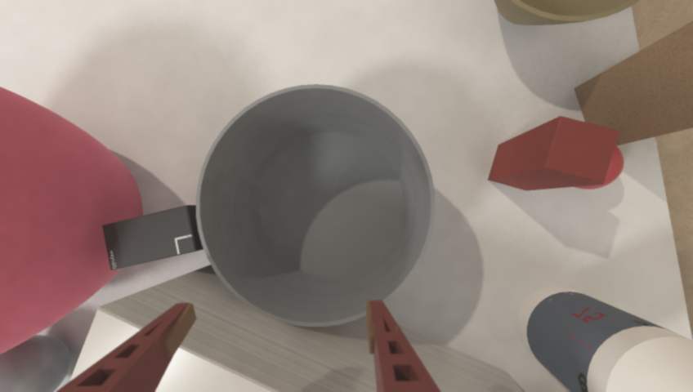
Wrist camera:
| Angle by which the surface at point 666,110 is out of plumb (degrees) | 0° |
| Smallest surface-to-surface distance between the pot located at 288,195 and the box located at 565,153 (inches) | 2.5 inches |
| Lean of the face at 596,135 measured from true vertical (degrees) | 90° |
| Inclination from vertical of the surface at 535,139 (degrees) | 0° |
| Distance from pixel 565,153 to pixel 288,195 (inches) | 8.0 inches |
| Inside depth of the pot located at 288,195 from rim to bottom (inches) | 3.2 inches |
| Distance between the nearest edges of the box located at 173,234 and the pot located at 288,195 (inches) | 0.2 inches |
